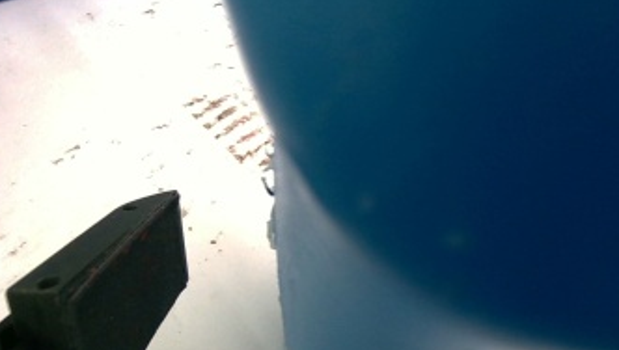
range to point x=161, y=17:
0.310 m.
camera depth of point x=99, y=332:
0.068 m.
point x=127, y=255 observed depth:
0.076 m.
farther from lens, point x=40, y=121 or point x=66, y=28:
Point x=66, y=28.
